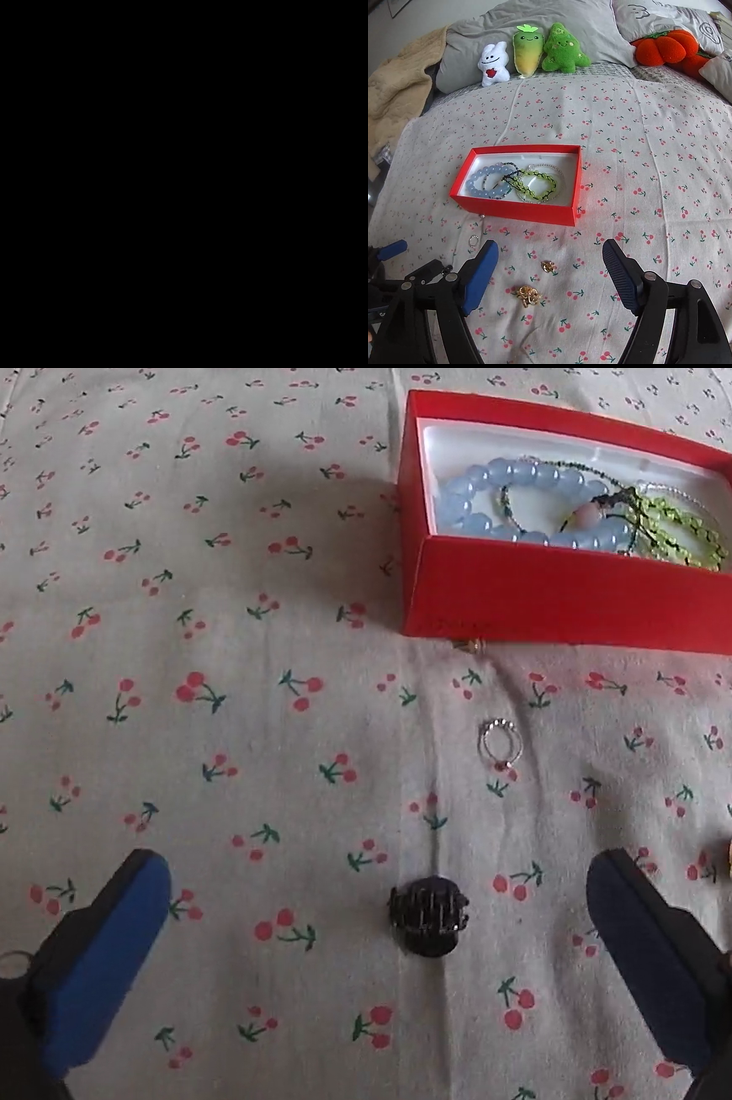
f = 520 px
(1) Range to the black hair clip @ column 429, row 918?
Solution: approximately 15 cm
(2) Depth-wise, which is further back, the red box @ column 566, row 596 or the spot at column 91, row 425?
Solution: the spot at column 91, row 425
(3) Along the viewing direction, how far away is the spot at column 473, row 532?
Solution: approximately 17 cm
